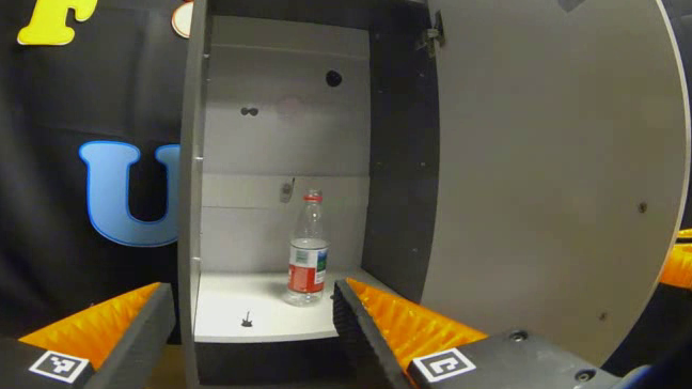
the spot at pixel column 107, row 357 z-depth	79 mm
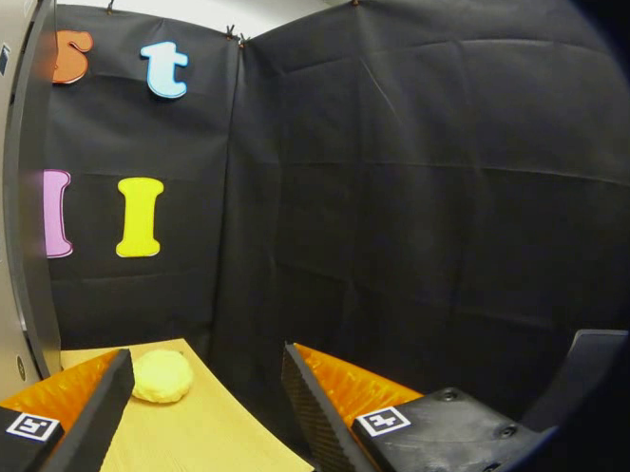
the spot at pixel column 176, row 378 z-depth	246 mm
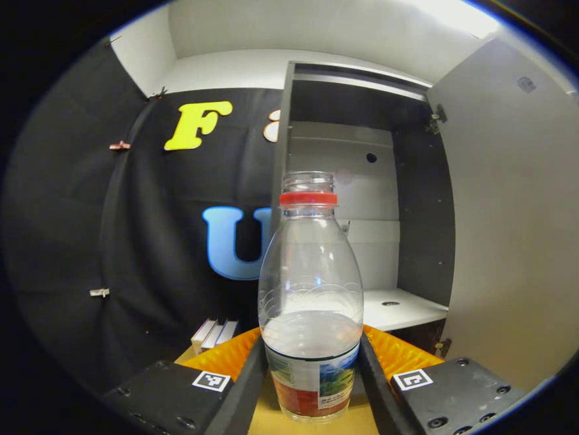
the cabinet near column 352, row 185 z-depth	613 mm
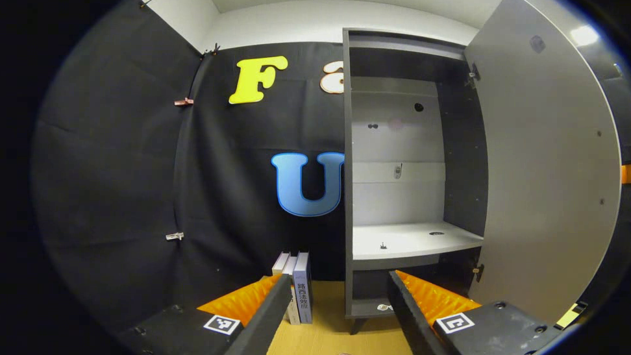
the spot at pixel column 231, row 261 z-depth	886 mm
